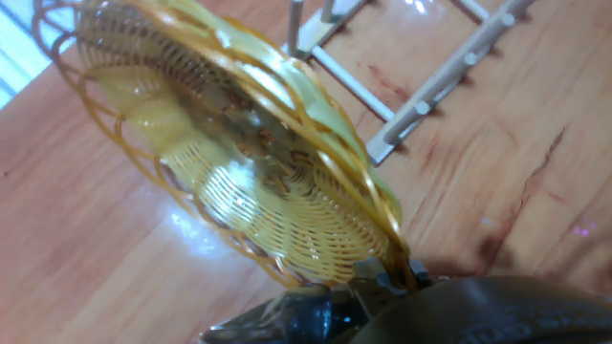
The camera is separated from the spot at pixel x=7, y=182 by 0.360 meters.
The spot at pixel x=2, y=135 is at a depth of 0.365 meters.
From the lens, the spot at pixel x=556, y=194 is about 0.391 meters away.
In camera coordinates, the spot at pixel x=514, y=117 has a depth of 0.397 meters.
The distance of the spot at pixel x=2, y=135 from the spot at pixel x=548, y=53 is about 0.490 meters.
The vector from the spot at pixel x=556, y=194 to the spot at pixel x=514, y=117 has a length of 0.078 meters.
